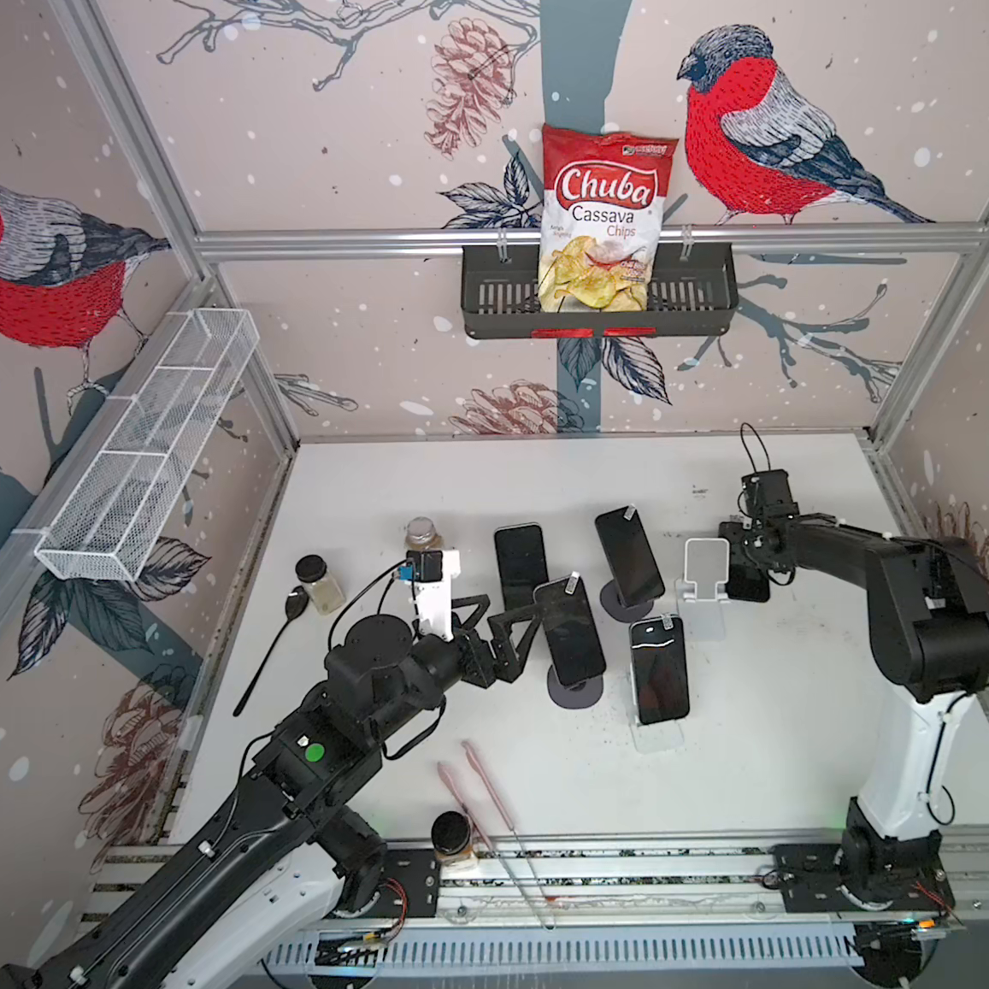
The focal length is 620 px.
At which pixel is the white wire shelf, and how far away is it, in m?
(144, 471), 0.769 m
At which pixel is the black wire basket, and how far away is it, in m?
(693, 291), 0.959 m
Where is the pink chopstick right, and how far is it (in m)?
(473, 769), 0.823 m
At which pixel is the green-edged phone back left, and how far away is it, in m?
(522, 562), 0.897 m
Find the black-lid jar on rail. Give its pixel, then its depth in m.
(451, 829), 0.701 m
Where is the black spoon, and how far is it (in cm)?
(296, 602), 99.0 cm
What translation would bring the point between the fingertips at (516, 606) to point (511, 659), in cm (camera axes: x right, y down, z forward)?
0.0, 3.6, -8.8
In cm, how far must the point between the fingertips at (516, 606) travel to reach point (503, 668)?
9.8
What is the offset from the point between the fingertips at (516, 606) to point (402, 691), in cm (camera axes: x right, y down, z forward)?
-9.2, 4.5, -15.8
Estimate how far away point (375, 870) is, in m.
0.658
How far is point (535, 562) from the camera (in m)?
0.902
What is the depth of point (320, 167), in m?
0.887
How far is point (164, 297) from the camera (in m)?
0.931
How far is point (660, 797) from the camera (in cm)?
82.0
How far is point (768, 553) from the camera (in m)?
0.793
